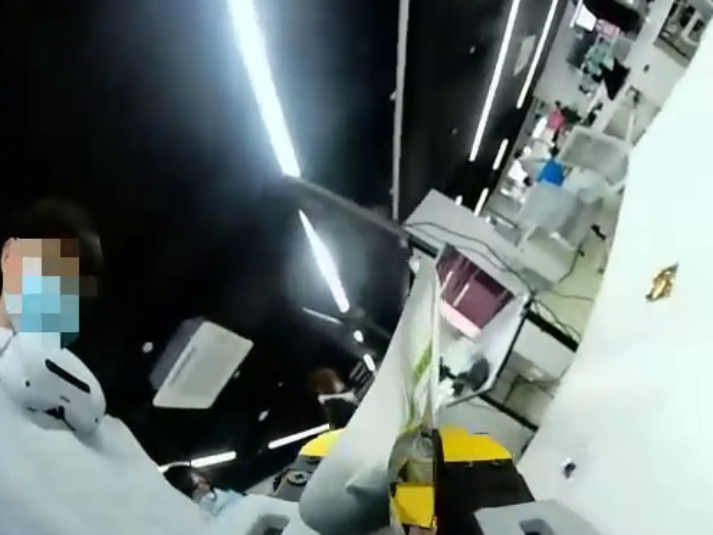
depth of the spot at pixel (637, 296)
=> approx. 0.34 m
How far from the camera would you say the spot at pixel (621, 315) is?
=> approx. 0.36 m
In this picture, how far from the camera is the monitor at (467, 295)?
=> approx. 0.78 m
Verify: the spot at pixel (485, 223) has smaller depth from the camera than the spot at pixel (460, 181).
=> yes
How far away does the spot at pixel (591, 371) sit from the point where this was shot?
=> approx. 0.36 m
